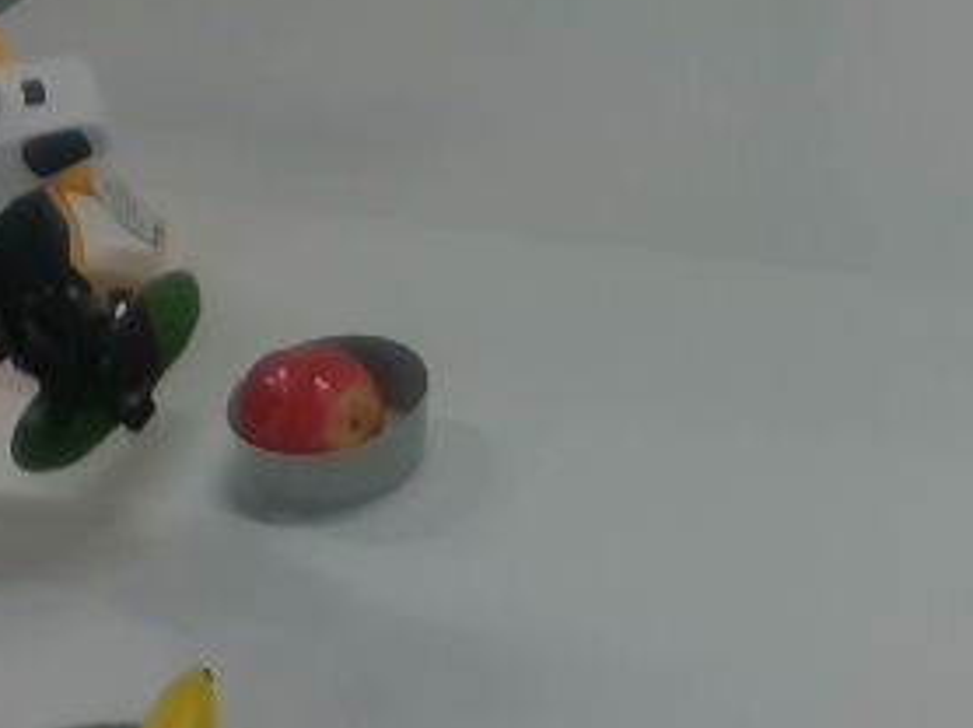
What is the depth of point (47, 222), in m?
1.08
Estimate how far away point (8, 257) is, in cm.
106.8
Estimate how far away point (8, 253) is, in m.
1.07
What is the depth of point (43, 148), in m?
1.04
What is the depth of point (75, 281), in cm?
110.6
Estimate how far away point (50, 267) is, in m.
1.09
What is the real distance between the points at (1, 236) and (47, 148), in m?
0.06
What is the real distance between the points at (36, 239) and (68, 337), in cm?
7.1
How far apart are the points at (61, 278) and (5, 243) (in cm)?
4.2
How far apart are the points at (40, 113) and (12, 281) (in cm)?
9.3
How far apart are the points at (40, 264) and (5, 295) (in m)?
0.02
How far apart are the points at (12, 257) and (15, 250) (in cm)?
0.4
